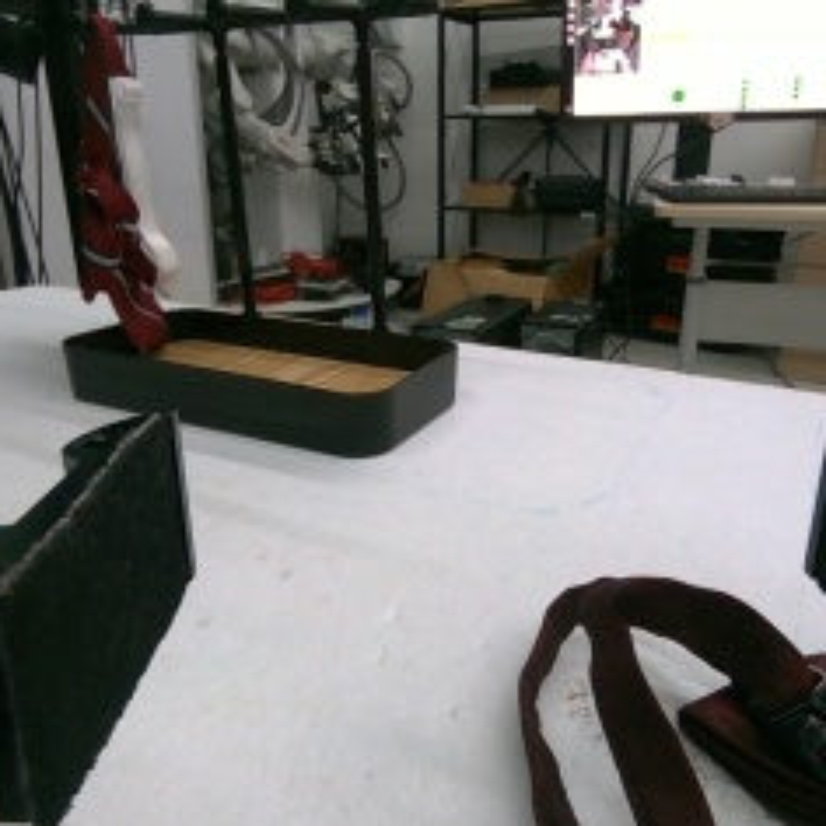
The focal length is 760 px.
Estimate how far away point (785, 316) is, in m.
1.809
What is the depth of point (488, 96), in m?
3.138
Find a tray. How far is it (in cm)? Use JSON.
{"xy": [292, 358], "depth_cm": 43.9}
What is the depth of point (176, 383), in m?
0.366
